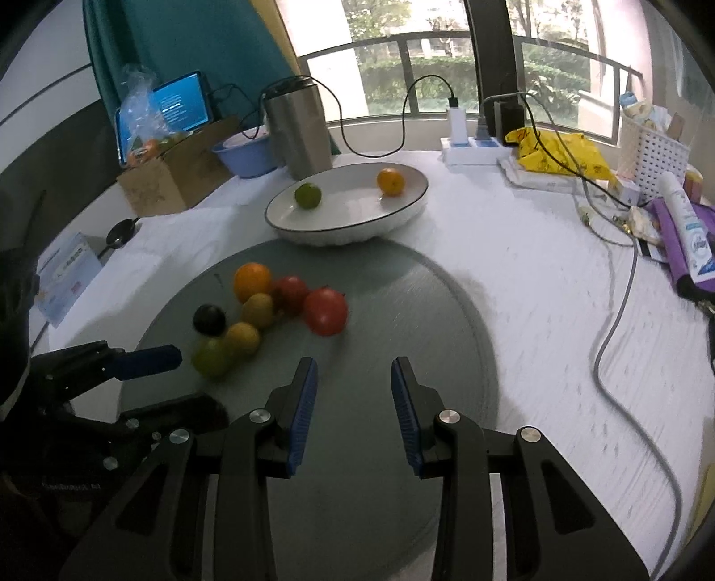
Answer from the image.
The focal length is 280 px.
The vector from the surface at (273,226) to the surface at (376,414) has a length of 190 mm.
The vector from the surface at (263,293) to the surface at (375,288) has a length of 88 mm.
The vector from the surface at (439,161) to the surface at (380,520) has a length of 437 mm.
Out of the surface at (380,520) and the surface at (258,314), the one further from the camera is the surface at (258,314).
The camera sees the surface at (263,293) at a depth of 210 mm.
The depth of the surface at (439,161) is 379 mm.
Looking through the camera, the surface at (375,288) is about 208 mm away.
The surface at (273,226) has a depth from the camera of 248 mm.
